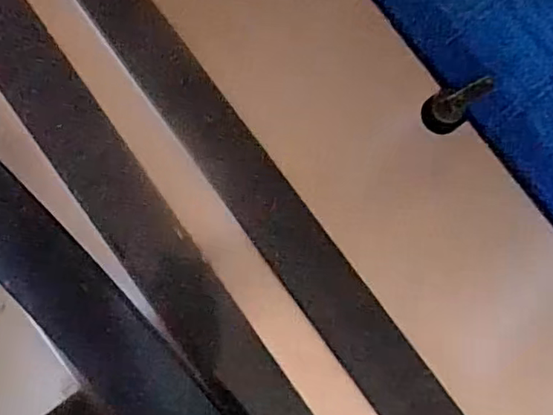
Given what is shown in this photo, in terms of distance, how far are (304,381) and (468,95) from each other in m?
0.318

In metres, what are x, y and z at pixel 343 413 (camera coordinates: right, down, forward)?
(0.059, 0.190, 0.557)

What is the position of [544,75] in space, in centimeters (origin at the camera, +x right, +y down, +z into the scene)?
(26.4, -13.2, 59.8)

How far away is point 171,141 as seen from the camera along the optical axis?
0.541m

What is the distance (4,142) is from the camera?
1.918 ft

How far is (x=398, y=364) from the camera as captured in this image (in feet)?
1.833

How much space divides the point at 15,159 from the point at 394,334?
1.393ft

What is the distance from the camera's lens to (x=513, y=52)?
59.6 cm

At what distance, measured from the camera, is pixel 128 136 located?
21.05 inches

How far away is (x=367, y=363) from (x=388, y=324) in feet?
0.133

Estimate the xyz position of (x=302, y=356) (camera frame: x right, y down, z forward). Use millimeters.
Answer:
(22, 141, 565)

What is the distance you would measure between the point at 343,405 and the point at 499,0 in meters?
0.431

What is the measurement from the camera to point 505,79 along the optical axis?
23.09 inches

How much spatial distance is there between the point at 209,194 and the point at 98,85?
0.489 ft

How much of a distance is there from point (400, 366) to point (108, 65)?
0.393m

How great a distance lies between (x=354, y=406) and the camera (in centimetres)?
55.4

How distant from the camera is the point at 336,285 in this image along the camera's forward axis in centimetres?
56.1

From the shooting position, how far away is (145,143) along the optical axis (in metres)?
0.538
